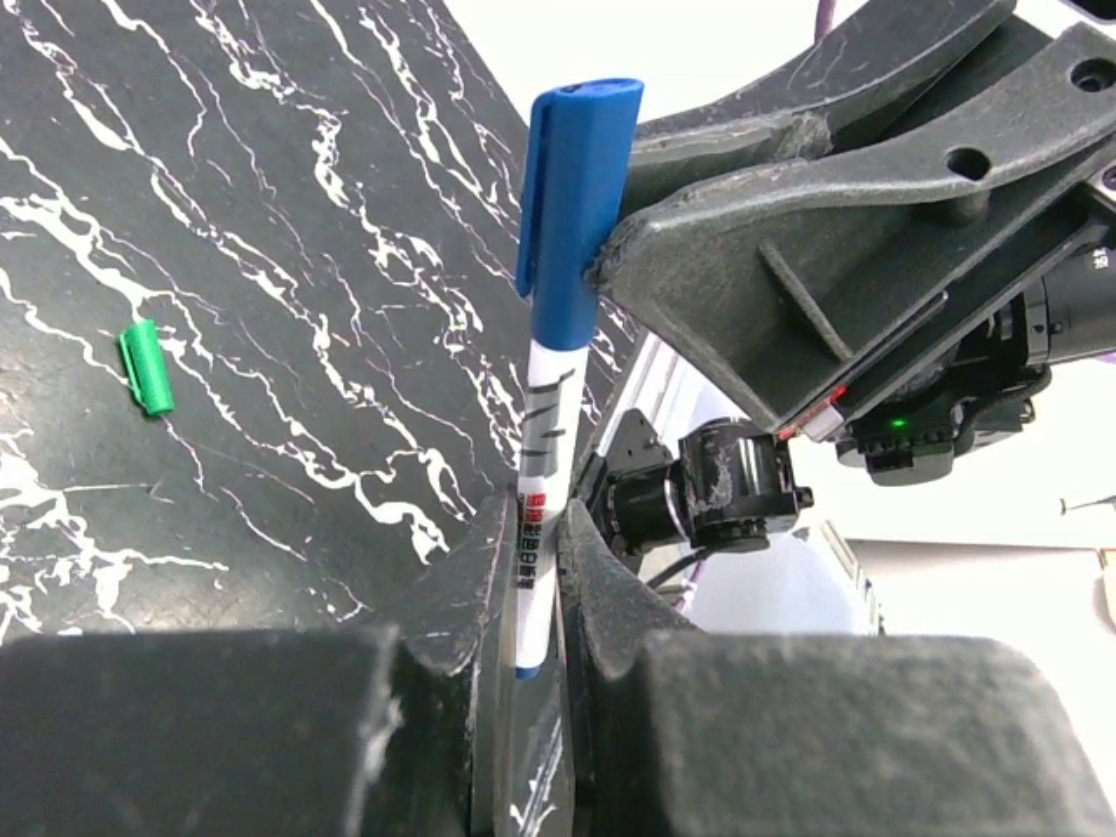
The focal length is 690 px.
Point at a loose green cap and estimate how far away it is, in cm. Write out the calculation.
Location: (147, 367)
Edges: (133, 324), (159, 416)
Span in the image = √((159 - 133)² + (416 - 324)²) = 96 px
True span ≈ 4.2 cm
Distance from the camera = focal length × true span / span in the image = 690 × 4.2 / 96 = 30.2 cm
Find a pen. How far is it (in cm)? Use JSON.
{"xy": [543, 428], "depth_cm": 12.2}
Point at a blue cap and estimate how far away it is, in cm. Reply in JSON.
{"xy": [567, 210], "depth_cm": 10.1}
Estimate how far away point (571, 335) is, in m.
0.112
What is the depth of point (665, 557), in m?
0.575
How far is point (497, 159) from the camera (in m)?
0.557
